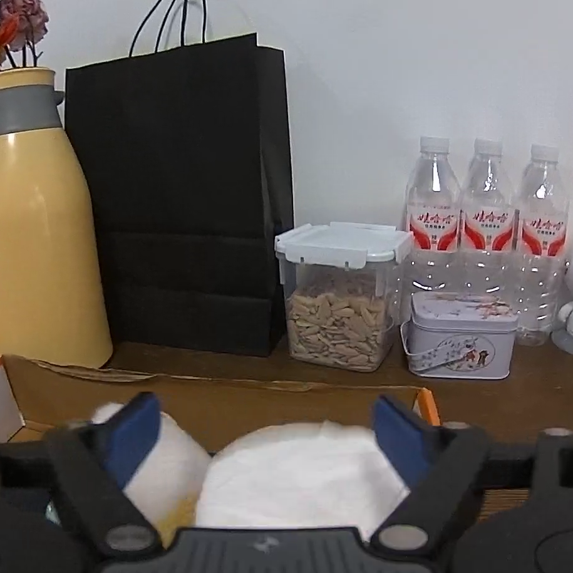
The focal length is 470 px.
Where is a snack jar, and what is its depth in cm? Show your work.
Pixel: (342, 272)
Opposite edges: (283, 290), (399, 300)
Apparent span = sqrt((399 - 283)**2 + (300 - 290)**2) = 116 px
True span ~ 11.2 cm
Distance = focal length * true span / apparent span = 470 * 11.2 / 116 = 45.4 cm
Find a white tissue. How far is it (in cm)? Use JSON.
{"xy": [300, 476], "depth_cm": 19.8}
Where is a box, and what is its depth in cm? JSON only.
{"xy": [453, 337], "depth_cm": 41.5}
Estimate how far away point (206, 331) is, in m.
0.504
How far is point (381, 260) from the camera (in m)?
0.402
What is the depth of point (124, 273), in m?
0.521
